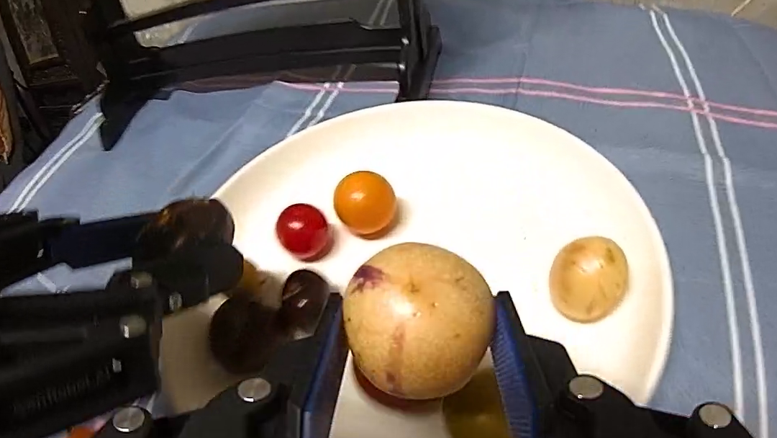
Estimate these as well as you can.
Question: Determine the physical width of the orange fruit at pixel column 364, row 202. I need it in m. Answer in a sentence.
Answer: A grasp on the orange fruit at pixel column 364, row 202 requires a jaw opening of about 0.038 m.

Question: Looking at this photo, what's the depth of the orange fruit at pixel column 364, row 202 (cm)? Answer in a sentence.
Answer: The distance between the lens and the orange fruit at pixel column 364, row 202 is 23.6 cm.

